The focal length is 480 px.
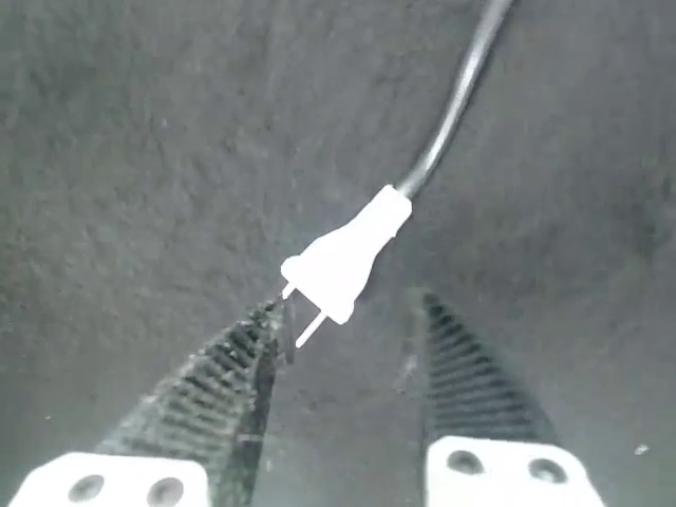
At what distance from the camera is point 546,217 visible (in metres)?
0.137

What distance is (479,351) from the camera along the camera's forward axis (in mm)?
102

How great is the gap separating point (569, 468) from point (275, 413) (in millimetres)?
112

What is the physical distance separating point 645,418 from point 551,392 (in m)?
0.034

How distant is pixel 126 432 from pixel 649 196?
14.0 cm

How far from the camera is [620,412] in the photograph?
161 mm

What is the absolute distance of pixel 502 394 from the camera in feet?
0.300

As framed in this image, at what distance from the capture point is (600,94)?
12.4cm

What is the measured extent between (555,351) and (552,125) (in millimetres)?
71

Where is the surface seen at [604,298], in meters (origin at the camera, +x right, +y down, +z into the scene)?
(0.082, 0.016, 0.145)

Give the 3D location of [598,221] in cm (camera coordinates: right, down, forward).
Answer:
(7.5, -0.7, 13.6)

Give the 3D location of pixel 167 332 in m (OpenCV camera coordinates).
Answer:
(-0.054, 0.028, 0.159)

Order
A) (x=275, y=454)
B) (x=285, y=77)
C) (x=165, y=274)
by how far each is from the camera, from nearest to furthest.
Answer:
1. (x=285, y=77)
2. (x=165, y=274)
3. (x=275, y=454)

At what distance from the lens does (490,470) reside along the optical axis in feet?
0.243

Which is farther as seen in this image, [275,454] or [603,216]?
[275,454]

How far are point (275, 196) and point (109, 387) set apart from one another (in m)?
0.094

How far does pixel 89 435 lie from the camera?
17.8 cm

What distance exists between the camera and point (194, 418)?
0.282ft

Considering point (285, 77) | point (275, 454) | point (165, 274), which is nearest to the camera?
point (285, 77)

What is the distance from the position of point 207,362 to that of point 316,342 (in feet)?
0.206

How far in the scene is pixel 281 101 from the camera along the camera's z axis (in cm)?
12.9

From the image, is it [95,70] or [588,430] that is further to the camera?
[588,430]

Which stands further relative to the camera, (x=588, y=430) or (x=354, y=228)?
(x=588, y=430)
